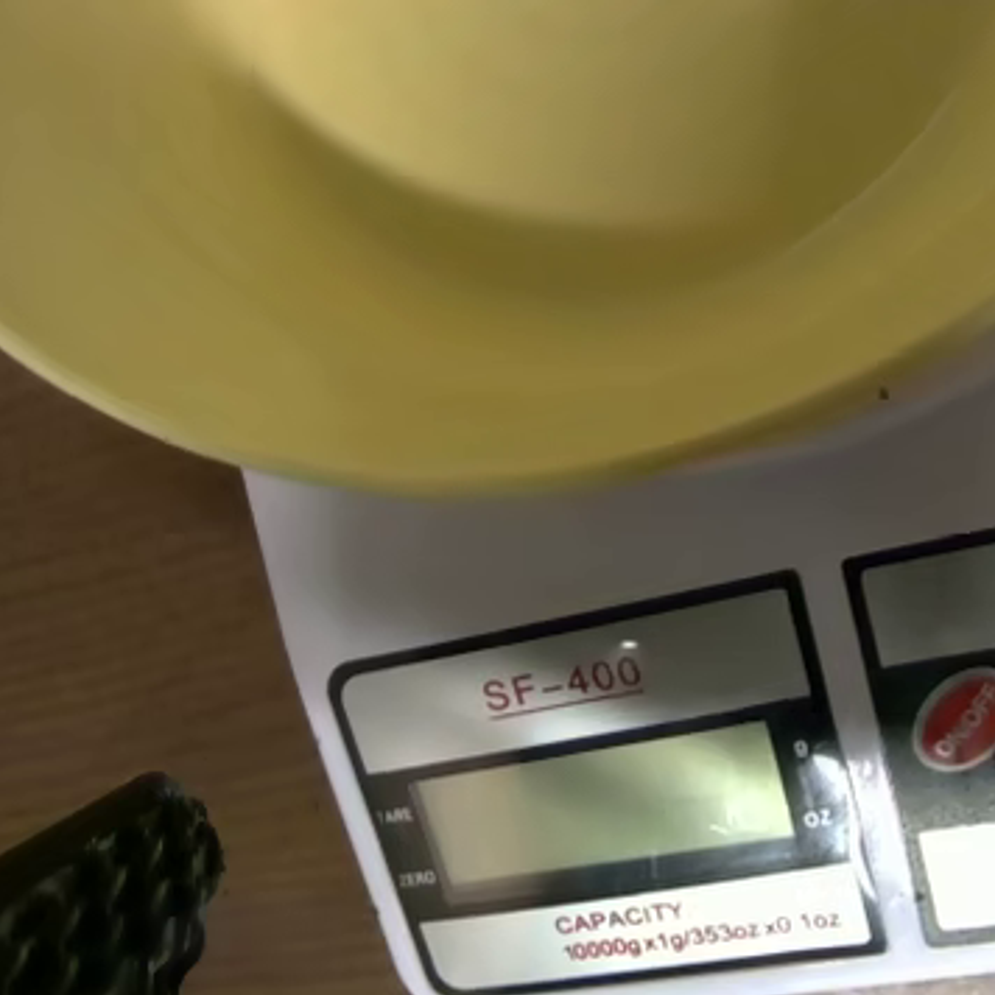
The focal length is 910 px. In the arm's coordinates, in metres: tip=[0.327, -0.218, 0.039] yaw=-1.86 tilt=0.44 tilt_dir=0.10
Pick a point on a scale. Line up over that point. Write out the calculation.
Scale: pixel (610, 560)
Going straight down, the gripper lands at: (646, 745)
Gap right in the image ≈ -0.004 m
Gap up in the image ≈ 0.025 m
Image right, in the arm's axes = (cos(yaw), sin(yaw)) = (cos(-1.86), sin(-1.86)) = (-0.285, -0.958)
Image up, in the arm's axes = (-sin(yaw), cos(yaw)) = (0.958, -0.285)
Move = gap right * image right + gap up * image up = -0.004 * (-0.285, -0.958) + 0.025 * (0.958, -0.285) = (0.025, -0.003) m
New position = tip + move = (0.327, -0.218) + (0.025, -0.003) = (0.352, -0.221) m
Distance to move = sqrt(0.025^2 + (-0.003)^2) = 0.025 m
Lined up before the move (within 0.02 m)? 0.025 >= 0.02, so no
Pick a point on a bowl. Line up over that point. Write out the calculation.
Bowl: pixel (552, 252)
Going straight down, the gripper lands at: (646, 745)
Gap right in the image ≈ -0.008 m
Gap up in the image ≈ 0.060 m
Image right, in the arm's axes = (cos(yaw), sin(yaw)) = (cos(-1.86), sin(-1.86)) = (-0.285, -0.958)
Image up, in the arm's axes = (-sin(yaw), cos(yaw)) = (0.958, -0.285)
Move = gap right * image right + gap up * image up = -0.008 * (-0.285, -0.958) + 0.060 * (0.958, -0.285) = (0.060, -0.009) m
New position = tip + move = (0.327, -0.218) + (0.060, -0.009) = (0.387, -0.227) m
Distance to move = sqrt(0.060^2 + (-0.009)^2) = 0.061 m
Lined up before the move (within 0.02 m)? 0.061 >= 0.02, so no
